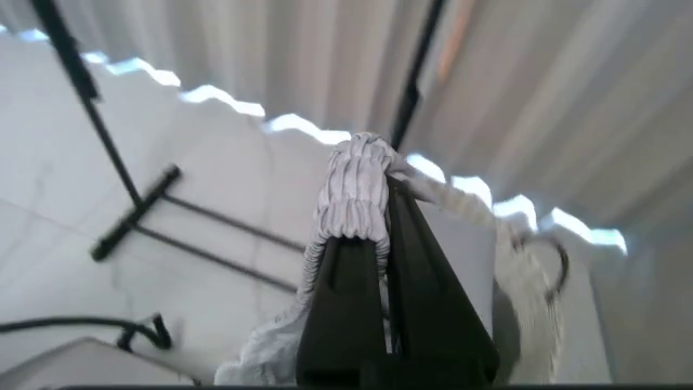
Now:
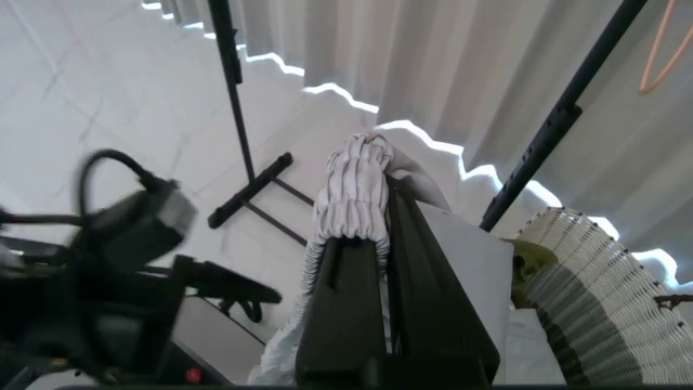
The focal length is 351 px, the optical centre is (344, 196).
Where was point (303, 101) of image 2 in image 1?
[182, 108]
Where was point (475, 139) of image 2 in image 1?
[359, 124]
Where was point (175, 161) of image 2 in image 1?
[38, 198]
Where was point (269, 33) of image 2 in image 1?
[129, 37]
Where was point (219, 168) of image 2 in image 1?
[94, 194]
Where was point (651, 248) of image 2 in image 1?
[515, 197]
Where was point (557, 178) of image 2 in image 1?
[434, 149]
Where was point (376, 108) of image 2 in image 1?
[260, 106]
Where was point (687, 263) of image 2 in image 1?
[540, 204]
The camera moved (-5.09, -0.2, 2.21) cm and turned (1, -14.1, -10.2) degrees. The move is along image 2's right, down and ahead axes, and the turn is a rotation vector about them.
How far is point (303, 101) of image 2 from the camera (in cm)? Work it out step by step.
Same point in image 1: (182, 108)
Lens distortion: small
With the camera's turn undone = (182, 108) rotated by (-1, 14.1, 10.2) degrees = (294, 103)
Shift in x = 294 - 303 = -9 px, too small to triangulate
Depth ~ 157.2 cm
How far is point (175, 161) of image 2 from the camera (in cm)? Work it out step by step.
Same point in image 1: (38, 198)
Lens distortion: small
With the camera's turn undone = (38, 198) rotated by (-1, 14.1, 10.2) degrees = (168, 164)
Shift in x = 168 - 175 = -7 px, too small to triangulate
Depth ~ 132.1 cm
